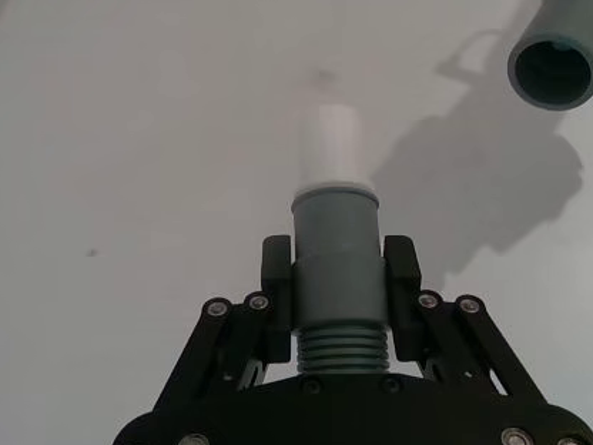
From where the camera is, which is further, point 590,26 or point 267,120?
point 267,120

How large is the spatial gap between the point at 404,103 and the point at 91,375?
24.7 centimetres

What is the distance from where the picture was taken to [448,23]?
36.9 cm

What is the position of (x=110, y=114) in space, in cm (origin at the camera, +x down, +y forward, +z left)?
(-7.9, 41.0, 13.5)

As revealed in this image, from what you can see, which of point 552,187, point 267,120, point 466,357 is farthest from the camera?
point 267,120

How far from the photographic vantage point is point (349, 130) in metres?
0.17

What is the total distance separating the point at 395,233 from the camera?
32.3 cm

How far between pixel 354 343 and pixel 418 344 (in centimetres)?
1.7

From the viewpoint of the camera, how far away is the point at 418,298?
152 millimetres

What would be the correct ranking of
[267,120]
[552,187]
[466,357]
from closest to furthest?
[466,357], [552,187], [267,120]

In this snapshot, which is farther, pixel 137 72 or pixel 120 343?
pixel 137 72

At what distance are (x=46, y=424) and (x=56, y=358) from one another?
0.04 metres

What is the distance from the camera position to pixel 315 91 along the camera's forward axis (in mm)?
377

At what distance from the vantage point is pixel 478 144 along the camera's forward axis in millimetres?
332

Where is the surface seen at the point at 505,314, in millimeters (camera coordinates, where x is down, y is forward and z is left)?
(48, 291, -109)

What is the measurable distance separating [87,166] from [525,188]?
287 mm

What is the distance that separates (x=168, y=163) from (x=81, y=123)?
83 millimetres

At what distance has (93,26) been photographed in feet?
1.47

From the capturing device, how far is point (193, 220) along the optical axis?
0.36 meters

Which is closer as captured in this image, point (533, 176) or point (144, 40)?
point (533, 176)

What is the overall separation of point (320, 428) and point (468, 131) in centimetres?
26.7

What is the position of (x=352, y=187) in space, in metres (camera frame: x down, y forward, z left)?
(-0.011, 0.167, -0.017)

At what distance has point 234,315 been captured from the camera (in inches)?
5.98
